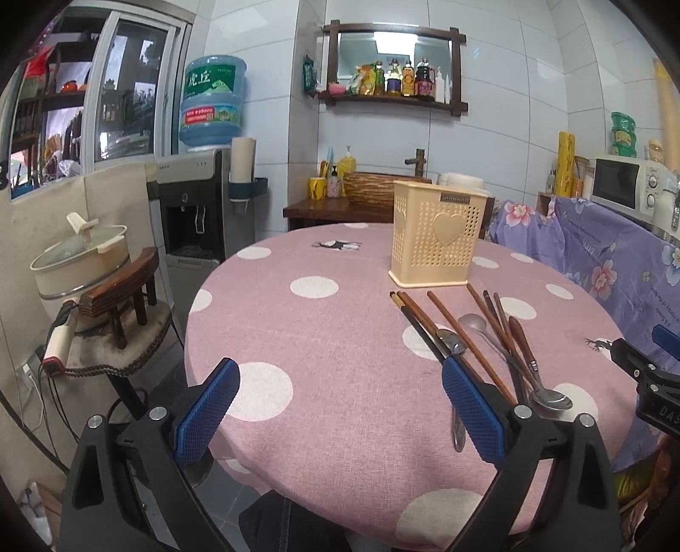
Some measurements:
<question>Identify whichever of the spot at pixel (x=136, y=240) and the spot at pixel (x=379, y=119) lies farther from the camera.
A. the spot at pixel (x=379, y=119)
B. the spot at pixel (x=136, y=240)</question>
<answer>A. the spot at pixel (x=379, y=119)</answer>
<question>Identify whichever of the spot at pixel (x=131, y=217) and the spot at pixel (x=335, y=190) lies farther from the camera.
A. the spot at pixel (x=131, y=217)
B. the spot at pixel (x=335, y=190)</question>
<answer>B. the spot at pixel (x=335, y=190)</answer>
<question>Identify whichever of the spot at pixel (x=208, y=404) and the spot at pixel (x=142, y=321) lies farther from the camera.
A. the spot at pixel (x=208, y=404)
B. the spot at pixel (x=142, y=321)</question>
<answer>B. the spot at pixel (x=142, y=321)</answer>
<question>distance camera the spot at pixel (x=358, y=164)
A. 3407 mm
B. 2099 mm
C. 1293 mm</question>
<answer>C. 1293 mm</answer>
